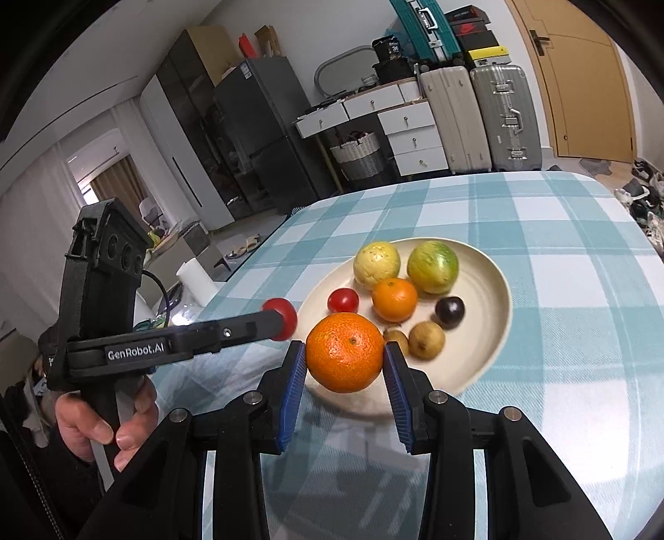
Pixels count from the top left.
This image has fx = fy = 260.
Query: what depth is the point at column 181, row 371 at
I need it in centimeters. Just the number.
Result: 30.3
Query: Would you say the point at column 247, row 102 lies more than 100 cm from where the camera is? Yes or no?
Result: yes
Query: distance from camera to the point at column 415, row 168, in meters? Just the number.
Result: 1.568
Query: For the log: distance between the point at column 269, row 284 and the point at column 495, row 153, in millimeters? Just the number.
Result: 1589
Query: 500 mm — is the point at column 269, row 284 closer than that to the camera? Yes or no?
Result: yes
